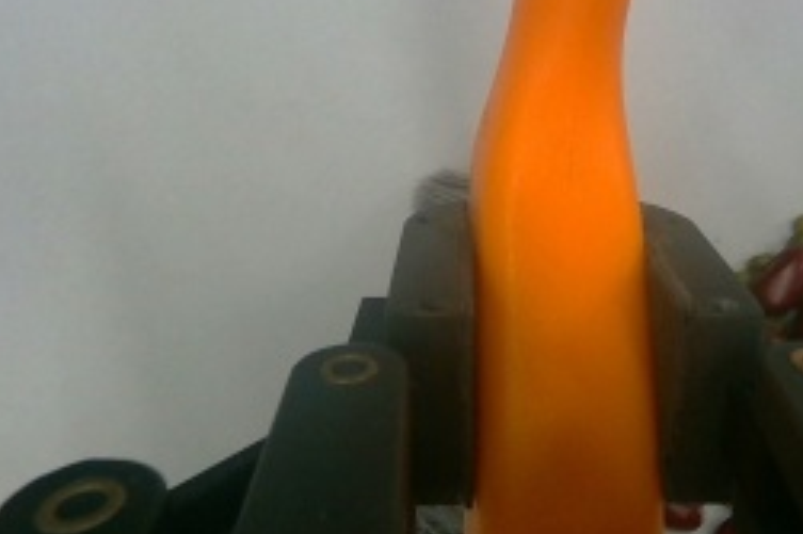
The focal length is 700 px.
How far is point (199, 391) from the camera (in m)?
0.15
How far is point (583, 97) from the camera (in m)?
0.08
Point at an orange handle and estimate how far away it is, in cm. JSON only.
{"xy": [564, 516], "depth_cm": 7.8}
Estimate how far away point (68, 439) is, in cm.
14.7
